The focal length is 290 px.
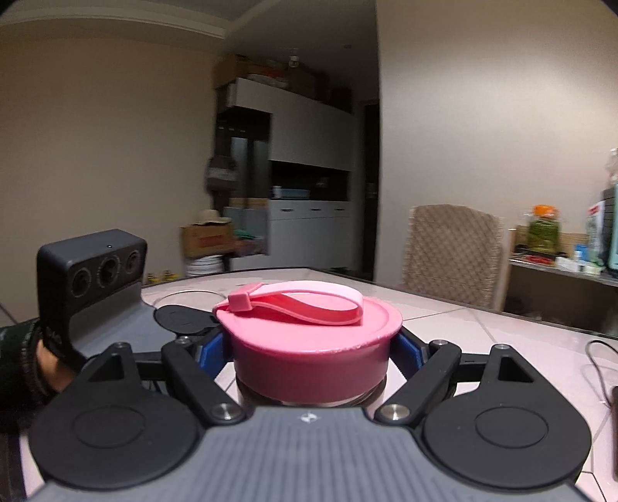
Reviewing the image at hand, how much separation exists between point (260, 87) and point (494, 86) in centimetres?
193.2

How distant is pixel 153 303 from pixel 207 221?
6.021ft

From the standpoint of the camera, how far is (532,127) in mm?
892

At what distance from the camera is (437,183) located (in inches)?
50.96

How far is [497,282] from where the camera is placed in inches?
41.34

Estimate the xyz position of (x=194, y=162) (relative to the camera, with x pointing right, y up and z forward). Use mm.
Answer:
(-1010, 866, 2293)

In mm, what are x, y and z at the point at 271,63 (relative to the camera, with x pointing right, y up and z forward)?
(-364, 1899, 2272)

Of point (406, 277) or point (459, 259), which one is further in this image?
point (406, 277)

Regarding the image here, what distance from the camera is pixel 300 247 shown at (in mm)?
2864

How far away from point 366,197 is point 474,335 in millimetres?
3064

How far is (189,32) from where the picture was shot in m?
1.66

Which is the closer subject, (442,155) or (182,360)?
(182,360)

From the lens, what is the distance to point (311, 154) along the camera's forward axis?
2782mm

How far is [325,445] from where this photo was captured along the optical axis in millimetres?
45

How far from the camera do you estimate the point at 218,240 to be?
2246mm

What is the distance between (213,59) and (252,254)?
1935mm

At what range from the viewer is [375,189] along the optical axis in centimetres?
322.5

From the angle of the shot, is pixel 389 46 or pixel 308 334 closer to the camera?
pixel 308 334

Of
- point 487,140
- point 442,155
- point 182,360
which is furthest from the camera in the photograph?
point 442,155

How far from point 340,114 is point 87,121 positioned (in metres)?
2.57

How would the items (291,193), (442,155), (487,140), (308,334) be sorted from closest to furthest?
(308,334), (487,140), (442,155), (291,193)

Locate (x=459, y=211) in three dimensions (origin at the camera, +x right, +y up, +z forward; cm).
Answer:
(64.8, 21.6, 112.0)

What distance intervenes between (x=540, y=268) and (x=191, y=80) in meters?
2.79
